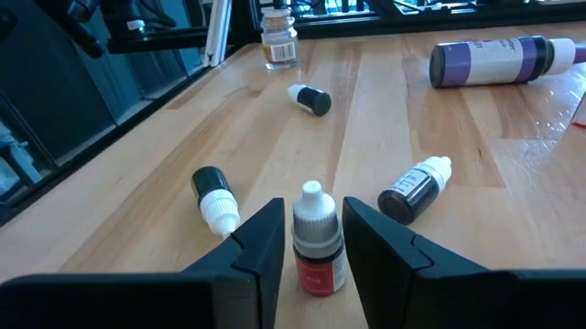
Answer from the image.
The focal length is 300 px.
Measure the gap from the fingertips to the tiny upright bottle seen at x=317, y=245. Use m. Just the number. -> 0.013
